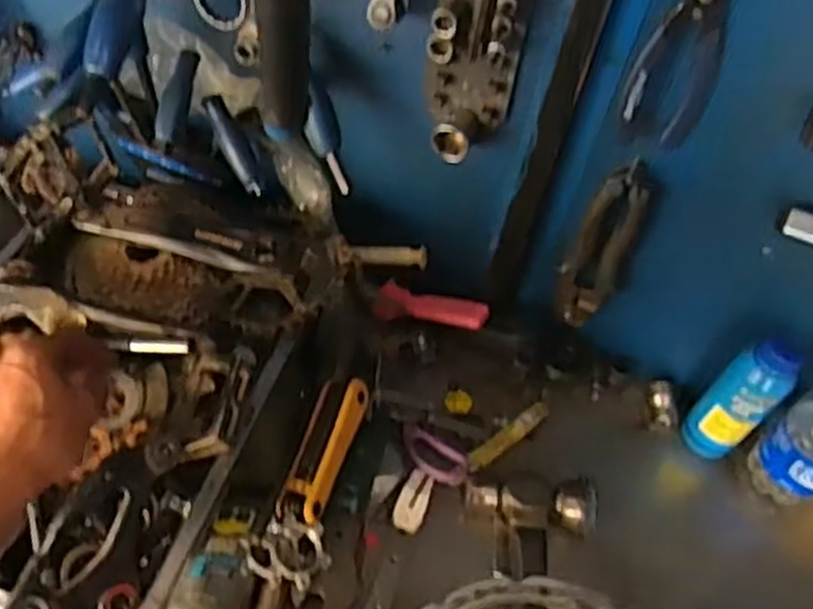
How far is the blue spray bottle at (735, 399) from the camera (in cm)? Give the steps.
Endpoints: (688, 449), (791, 347)
Physical size ≈ 12.9 cm
Size in pixels = √((791 - 688)² + (449 - 347)²) = 145 px
Focal length ≈ 820 px
Depth = focal length × physical size / size in pixels = 820 × 12.9 / 145 = 73.0 cm
